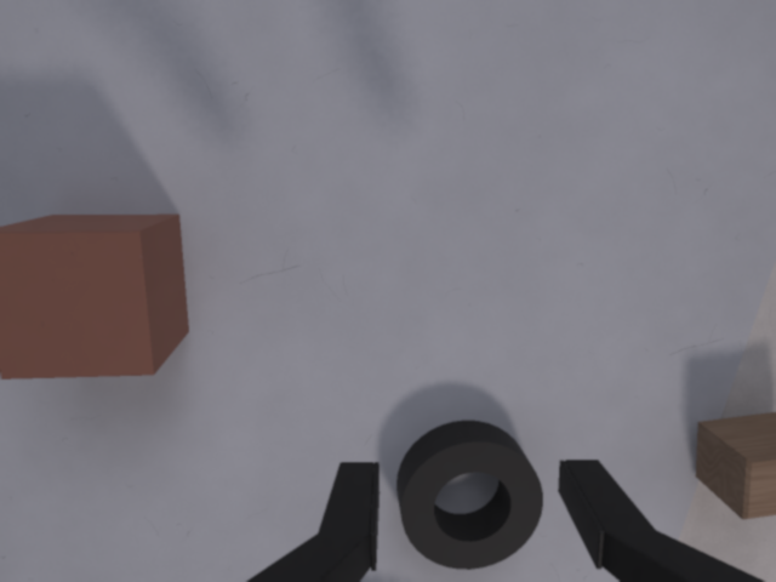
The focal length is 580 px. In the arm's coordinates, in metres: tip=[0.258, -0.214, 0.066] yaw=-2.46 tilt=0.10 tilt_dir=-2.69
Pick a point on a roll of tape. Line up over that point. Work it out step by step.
Roll of tape: at (481, 525)
Going straight down, the gripper lands at: (421, 357)
Offset right in the image ≈ 0.025 m
Offset up in the image ≈ -0.074 m
Image right, in the arm's axes = (cos(yaw), sin(yaw)) = (cos(-2.46), sin(-2.46)) = (-0.777, -0.630)
Image up, in the arm's axes = (-sin(yaw), cos(yaw)) = (0.630, -0.777)
Move = offset right × image right + offset up × image up = 0.025 × (-0.777, -0.630) + (-0.074) × (0.630, -0.777) = (-0.066, 0.042) m
Target = tip + move = (0.258, -0.214) + (-0.066, 0.042) = (0.192, -0.172) m
Length of the move = √((-0.066)² + 0.042²) = 0.078 m
Lined up before the move (within 0.02 m)? 0.078 ≥ 0.02, so no
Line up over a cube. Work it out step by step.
Cube: at (91, 295)
Going straight down, the gripper lands at: (421, 357)
Offset right in the image ≈ -0.107 m
Offset up in the image ≈ 0.041 m
Image right, in the arm's axes = (cos(yaw), sin(yaw)) = (cos(-2.46), sin(-2.46)) = (-0.777, -0.630)
Image up, in the arm's axes = (-sin(yaw), cos(yaw)) = (0.630, -0.777)
Move = offset right × image right + offset up × image up = -0.107 × (-0.777, -0.630) + 0.041 × (0.630, -0.777) = (0.109, 0.036) m
Target = tip + move = (0.258, -0.214) + (0.109, 0.036) = (0.367, -0.178) m
Length of the move = √(0.109² + 0.036²) = 0.115 m
Lined up before the move (within 0.02 m)? 0.115 ≥ 0.02, so no
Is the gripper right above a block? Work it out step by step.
Block: at (740, 462)
Going straight down, the gripper lands at: (421, 357)
Offset right in the image ≈ 0.123 m
Offset up in the image ≈ -0.039 m
Image right, in the arm's axes = (cos(yaw), sin(yaw)) = (cos(-2.46), sin(-2.46)) = (-0.777, -0.630)
Image up, in the arm's axes = (-sin(yaw), cos(yaw)) = (0.630, -0.777)
Move = offset right × image right + offset up × image up = 0.123 × (-0.777, -0.630) + (-0.039) × (0.630, -0.777) = (-0.120, -0.047) m
Target = tip + move = (0.258, -0.214) + (-0.120, -0.047) = (0.138, -0.261) m
Length of the move = √((-0.120)² + (-0.047)²) = 0.129 m
Lined up (within 0.02 m)? 0.129 ≥ 0.02, so no
